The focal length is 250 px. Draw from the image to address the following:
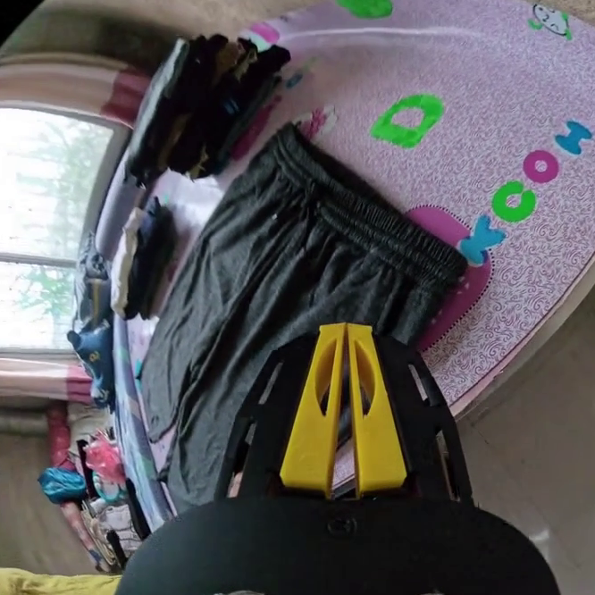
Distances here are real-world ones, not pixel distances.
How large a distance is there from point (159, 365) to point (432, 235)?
847 mm

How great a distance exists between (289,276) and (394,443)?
0.278 meters

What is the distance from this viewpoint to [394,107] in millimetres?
287

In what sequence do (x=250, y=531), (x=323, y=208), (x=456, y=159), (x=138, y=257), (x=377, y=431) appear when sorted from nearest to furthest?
1. (x=250, y=531)
2. (x=377, y=431)
3. (x=456, y=159)
4. (x=323, y=208)
5. (x=138, y=257)

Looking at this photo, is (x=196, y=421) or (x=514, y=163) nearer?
(x=514, y=163)

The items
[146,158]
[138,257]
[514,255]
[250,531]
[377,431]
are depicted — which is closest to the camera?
[250,531]

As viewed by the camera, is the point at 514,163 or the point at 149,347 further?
the point at 149,347

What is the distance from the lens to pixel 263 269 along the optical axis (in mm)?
380

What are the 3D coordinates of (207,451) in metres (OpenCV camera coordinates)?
(-0.217, 0.338, 0.487)

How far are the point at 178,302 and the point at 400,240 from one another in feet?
2.019

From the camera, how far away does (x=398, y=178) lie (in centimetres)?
26.9

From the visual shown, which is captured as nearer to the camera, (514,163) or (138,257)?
(514,163)

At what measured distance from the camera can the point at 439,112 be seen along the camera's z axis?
240 mm

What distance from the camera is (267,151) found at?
0.425 m

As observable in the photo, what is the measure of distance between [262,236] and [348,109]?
0.833 ft

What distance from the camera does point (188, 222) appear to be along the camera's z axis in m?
0.715

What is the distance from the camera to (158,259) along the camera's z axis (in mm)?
773

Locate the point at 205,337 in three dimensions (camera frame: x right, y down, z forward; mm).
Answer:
(-176, 71, 463)

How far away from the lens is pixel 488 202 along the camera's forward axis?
0.636 ft

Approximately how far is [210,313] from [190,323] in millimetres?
110

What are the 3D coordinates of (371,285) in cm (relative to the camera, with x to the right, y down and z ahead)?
(6.9, -1.2, 23.1)

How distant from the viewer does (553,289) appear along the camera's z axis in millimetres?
143

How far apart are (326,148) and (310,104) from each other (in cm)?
15.3
